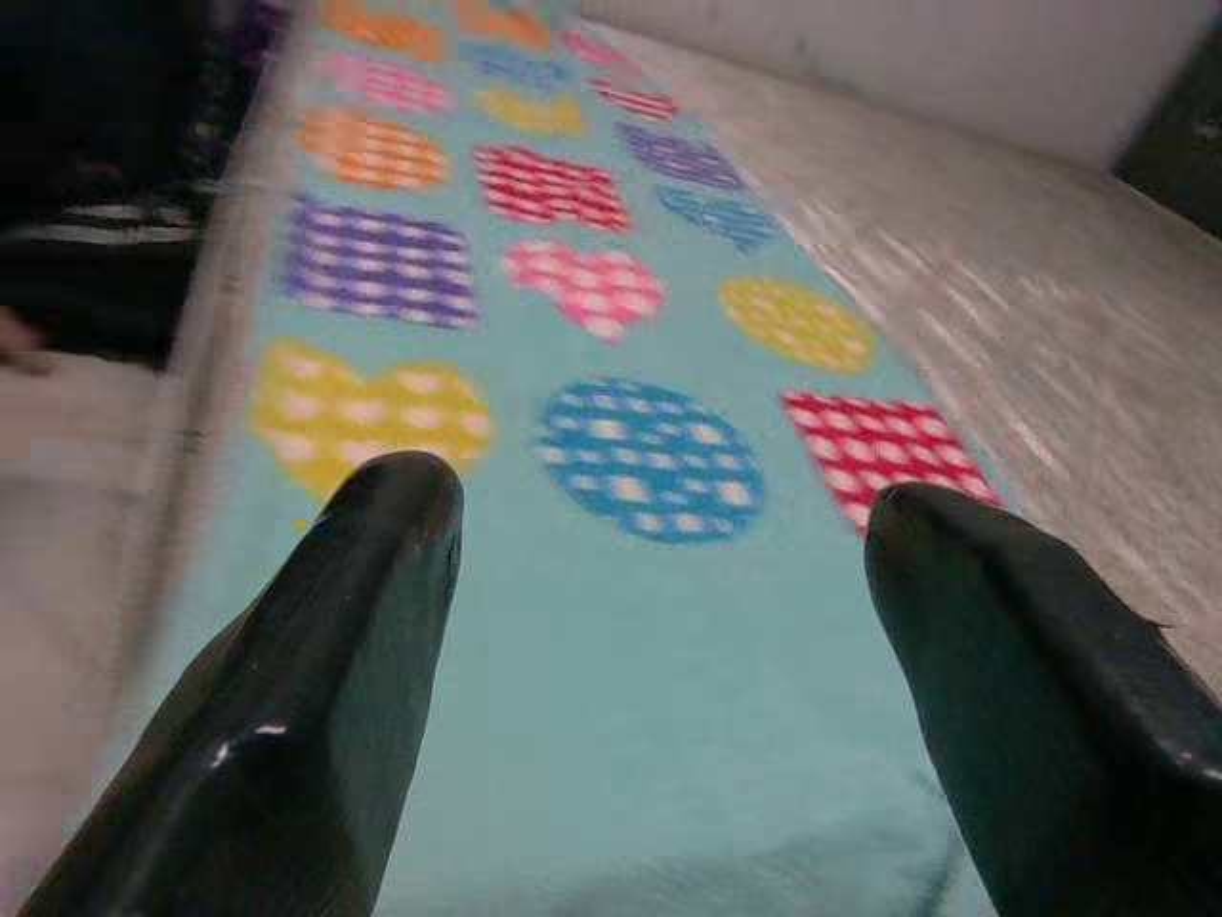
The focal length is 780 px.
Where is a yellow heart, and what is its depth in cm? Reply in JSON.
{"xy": [325, 421], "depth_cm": 37.4}
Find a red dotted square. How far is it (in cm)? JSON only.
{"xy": [867, 444], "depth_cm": 52.1}
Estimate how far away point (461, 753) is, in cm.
27.2
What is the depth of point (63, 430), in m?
0.827
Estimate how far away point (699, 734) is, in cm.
30.8
